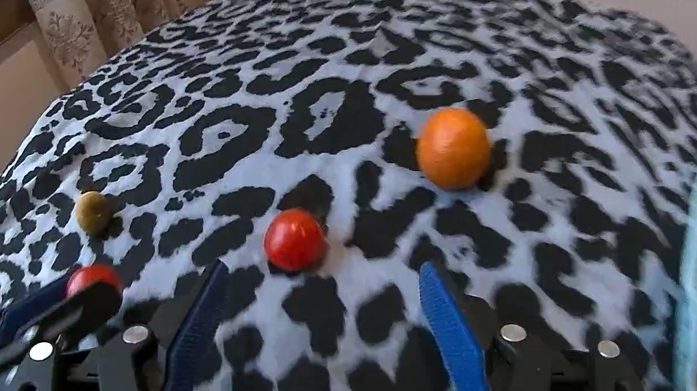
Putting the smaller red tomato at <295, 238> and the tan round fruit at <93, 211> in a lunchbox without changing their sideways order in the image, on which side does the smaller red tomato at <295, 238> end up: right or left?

Right.

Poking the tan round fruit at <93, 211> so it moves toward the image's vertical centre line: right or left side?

Left.

